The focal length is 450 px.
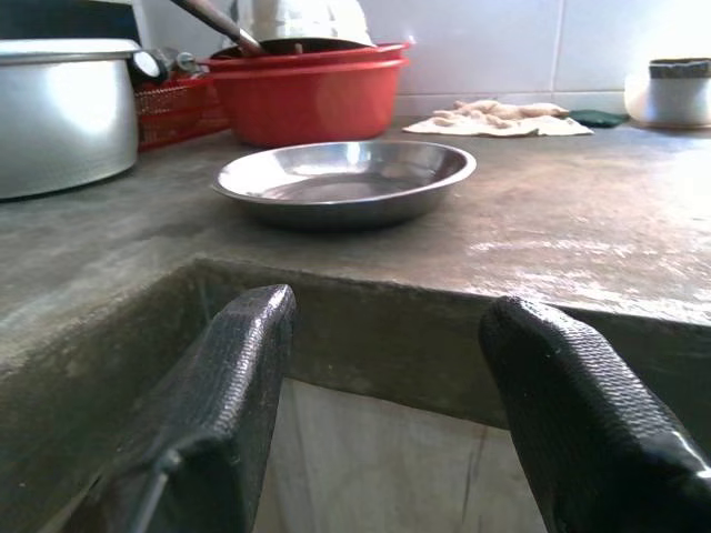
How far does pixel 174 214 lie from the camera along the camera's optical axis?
344mm

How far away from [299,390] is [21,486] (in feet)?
0.521

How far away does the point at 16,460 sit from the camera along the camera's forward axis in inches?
7.17

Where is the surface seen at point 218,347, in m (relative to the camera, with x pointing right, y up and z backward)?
(-0.022, -0.012, -0.070)

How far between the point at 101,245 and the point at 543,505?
30.2cm

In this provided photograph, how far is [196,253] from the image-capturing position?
27.1cm

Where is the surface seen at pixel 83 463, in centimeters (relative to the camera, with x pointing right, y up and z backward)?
(-13.1, -9.3, -21.1)

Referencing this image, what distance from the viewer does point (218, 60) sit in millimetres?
535

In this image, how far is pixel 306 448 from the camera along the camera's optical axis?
0.346 meters

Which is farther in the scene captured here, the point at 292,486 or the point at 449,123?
the point at 449,123

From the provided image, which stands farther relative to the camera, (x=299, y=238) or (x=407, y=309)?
(x=299, y=238)

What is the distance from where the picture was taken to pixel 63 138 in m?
0.402

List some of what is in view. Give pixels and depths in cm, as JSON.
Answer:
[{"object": "plate", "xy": [344, 179], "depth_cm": 38.5}]

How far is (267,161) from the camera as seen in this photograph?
1.215ft

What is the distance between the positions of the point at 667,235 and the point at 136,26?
96.8 cm

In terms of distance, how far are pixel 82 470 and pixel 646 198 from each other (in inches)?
14.85

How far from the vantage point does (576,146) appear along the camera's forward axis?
19.28 inches

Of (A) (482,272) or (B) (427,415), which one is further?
(B) (427,415)
